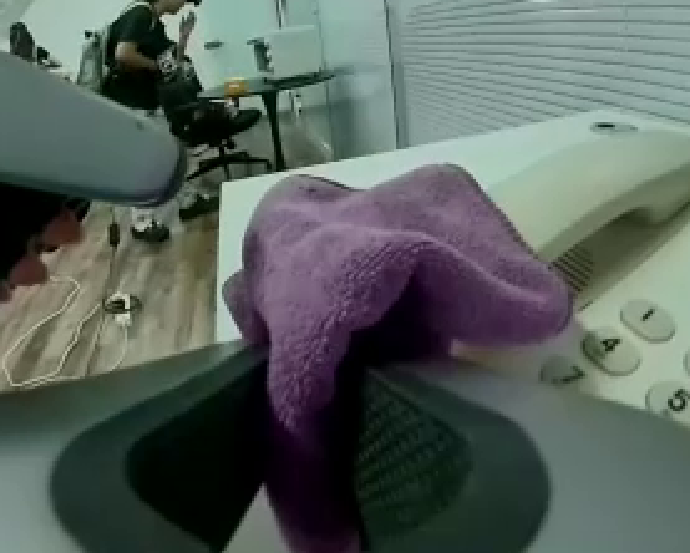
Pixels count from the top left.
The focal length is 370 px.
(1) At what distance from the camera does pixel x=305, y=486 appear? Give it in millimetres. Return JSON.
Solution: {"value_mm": 101}
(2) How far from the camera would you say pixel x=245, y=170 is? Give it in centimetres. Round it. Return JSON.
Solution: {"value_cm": 273}
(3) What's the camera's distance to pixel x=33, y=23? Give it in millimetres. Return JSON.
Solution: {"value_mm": 2699}
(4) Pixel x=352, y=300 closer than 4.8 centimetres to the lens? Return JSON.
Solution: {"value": false}
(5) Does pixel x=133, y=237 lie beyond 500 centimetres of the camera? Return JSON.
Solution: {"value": false}
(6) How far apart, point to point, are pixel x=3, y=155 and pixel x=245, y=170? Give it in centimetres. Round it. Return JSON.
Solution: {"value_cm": 286}
